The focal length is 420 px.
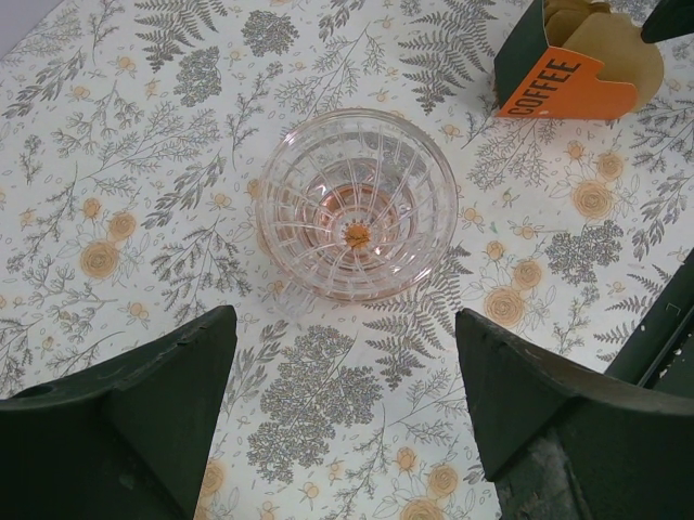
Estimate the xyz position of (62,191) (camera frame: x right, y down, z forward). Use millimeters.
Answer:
(-301, -77, 440)

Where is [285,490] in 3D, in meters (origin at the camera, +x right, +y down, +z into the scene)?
(-0.059, 0.213, 0.394)

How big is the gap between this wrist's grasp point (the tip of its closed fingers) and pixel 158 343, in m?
0.063

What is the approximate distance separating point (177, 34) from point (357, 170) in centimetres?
34.7

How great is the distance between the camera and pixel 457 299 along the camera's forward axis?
0.419 metres

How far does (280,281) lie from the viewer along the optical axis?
423 millimetres

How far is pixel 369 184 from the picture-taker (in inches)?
10.57

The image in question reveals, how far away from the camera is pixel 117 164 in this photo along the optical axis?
0.444m

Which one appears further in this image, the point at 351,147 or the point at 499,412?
the point at 351,147

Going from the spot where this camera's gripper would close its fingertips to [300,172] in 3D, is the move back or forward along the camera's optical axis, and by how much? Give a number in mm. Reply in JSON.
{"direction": "forward", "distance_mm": 92}

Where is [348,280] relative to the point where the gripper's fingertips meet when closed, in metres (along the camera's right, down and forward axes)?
(0.002, -0.010, 0.093)

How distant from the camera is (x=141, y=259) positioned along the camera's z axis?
0.428 m

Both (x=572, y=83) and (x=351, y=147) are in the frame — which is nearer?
(x=351, y=147)

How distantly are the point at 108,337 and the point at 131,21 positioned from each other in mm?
350

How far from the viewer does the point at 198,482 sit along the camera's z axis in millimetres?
116

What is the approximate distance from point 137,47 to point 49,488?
523 millimetres

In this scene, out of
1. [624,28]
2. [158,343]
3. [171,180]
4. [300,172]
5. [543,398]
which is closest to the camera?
[543,398]

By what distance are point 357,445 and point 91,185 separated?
1.246 feet

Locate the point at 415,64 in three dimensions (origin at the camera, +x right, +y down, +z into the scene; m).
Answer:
(0.073, -0.217, 0.457)

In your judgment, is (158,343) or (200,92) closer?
(158,343)

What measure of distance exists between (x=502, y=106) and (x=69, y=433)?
1.459 ft

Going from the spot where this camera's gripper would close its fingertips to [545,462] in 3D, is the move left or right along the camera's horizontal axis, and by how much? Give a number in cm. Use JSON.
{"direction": "right", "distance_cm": 4.0}

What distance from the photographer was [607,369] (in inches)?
16.10

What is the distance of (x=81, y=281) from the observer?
16.76 inches

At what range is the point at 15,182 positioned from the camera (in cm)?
44.2

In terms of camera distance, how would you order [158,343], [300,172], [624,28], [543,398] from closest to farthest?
[543,398] < [158,343] < [300,172] < [624,28]

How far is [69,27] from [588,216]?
599 millimetres
